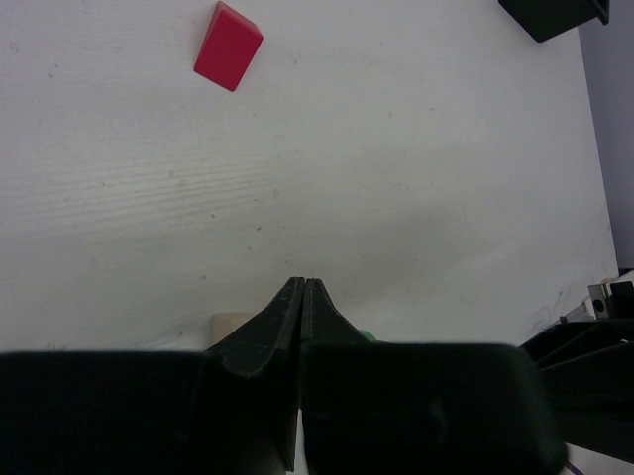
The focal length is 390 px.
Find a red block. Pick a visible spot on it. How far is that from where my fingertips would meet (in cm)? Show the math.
Where the fingertips would meet: pixel (301, 304), depth ≈ 14.8 cm
Red block: pixel (232, 42), depth ≈ 24.2 cm
Ahead = object depth − fingertip depth = 24.2 − 14.8 = 9.4 cm
Right of the fingertips ≈ -4.9 cm
Down from the fingertips ≈ -15.0 cm
Distance = √(ahead² + right² + down²) = √(9.4² + (-4.9)² + (-15.0)²) = 18.4 cm
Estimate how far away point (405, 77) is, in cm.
36.6
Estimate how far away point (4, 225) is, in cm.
18.6
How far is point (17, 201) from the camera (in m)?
0.190
